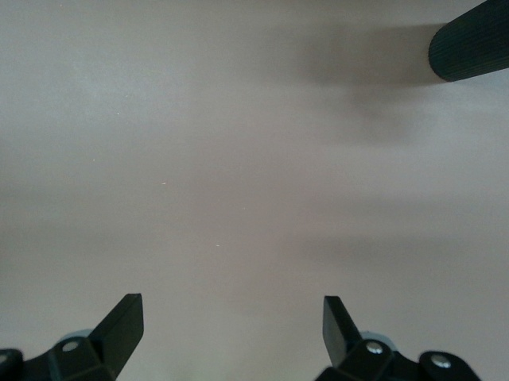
With respect to the gripper tips, the lateral displacement of the black cylinder is 29.2 cm right.
To bring the jaws onto the black cylinder vertically in the wrist view, the gripper should travel 21.9 cm up.
Measured from the camera, the black cylinder is 39.9 cm away.
